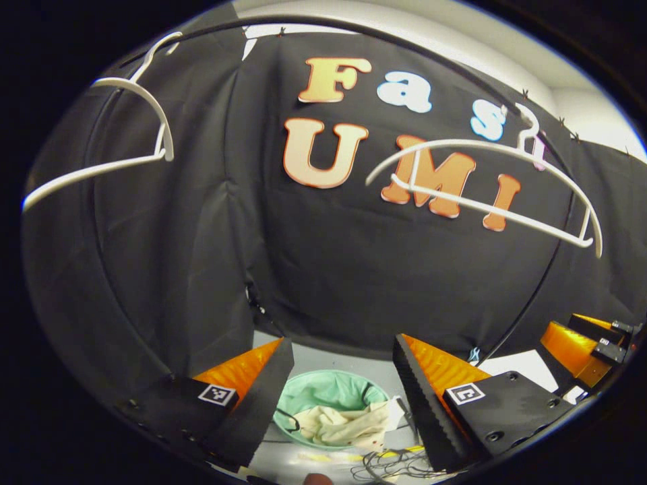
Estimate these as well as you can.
What's the distance between the surface at (441, 362) and the surface at (498, 320)? Use centimeters. Answer in a sentence.
Answer: The real-world distance between the surface at (441, 362) and the surface at (498, 320) is approximately 150.1 cm.
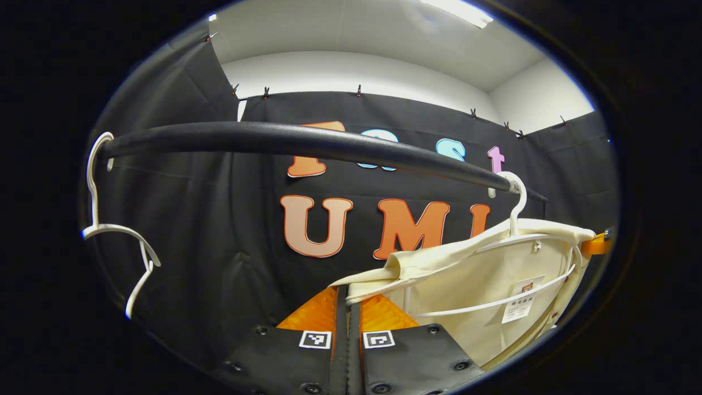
What's the distance between the surface at (256, 206) and the surface at (278, 158)? Use centimeters. Answer in a sentence.
Answer: The real-world distance between the surface at (256, 206) and the surface at (278, 158) is approximately 29.8 cm.
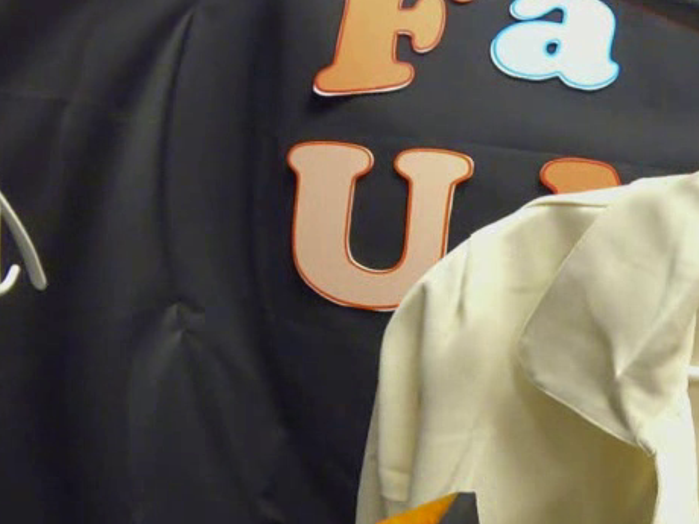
What's the distance between the surface at (274, 6) and the surface at (231, 73)? Use centimeters. Answer in a sentence.
Answer: The real-world distance between the surface at (274, 6) and the surface at (231, 73) is approximately 17.2 cm.
